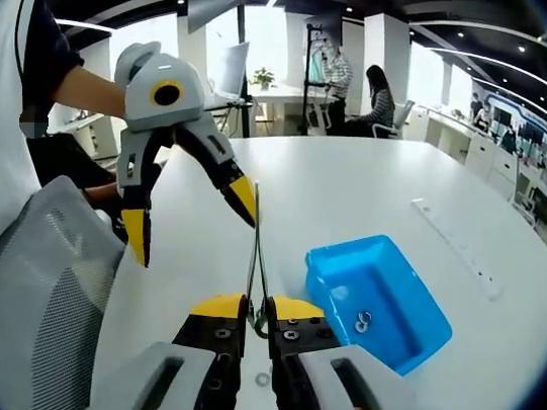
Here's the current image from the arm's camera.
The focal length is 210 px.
Work out how much farther point <211, 277> lies from the camera than point <202, 145> does. Measure in centimetres.
6.4
Which is nearer to us in this shot, point <213, 310> or point <293, 129>?
point <213, 310>
How far apart are point <202, 145> and point <213, 310> in real space, point to point? Measure in centimetres.
15.7
